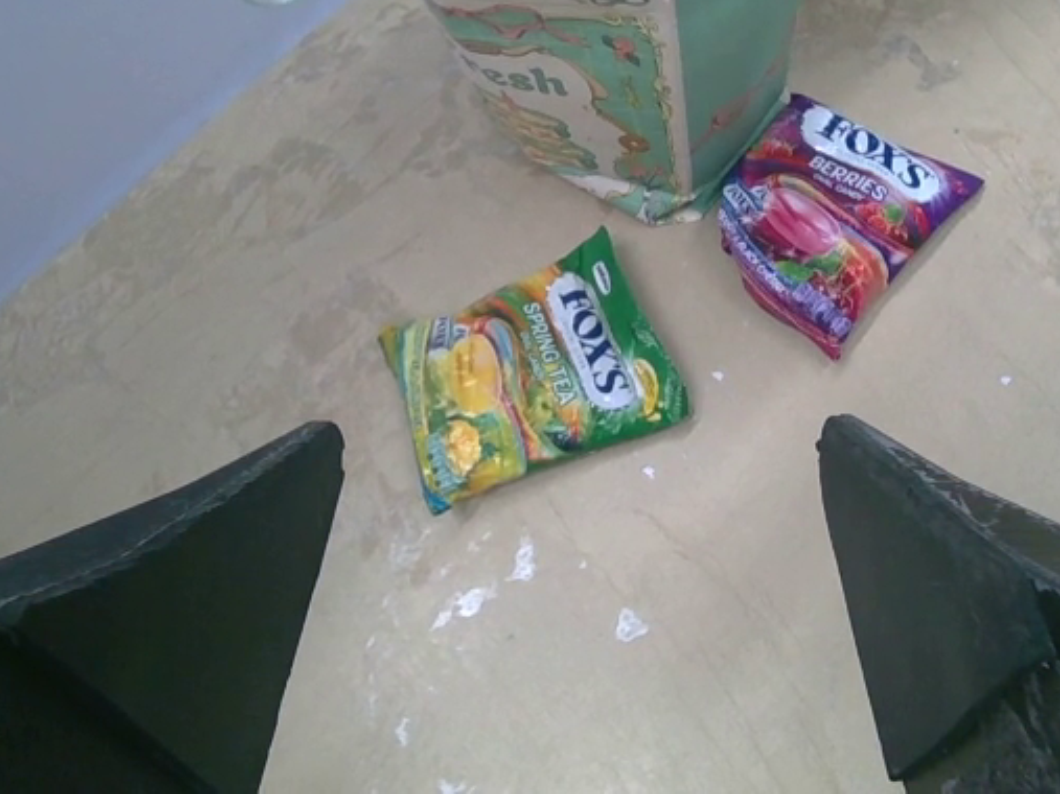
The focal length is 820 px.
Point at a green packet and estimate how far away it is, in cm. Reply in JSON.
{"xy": [550, 370], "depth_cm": 48.0}
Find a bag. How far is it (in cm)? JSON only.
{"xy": [628, 84], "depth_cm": 42.2}
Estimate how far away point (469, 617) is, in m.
0.453
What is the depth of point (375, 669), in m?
0.449
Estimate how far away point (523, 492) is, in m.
0.480
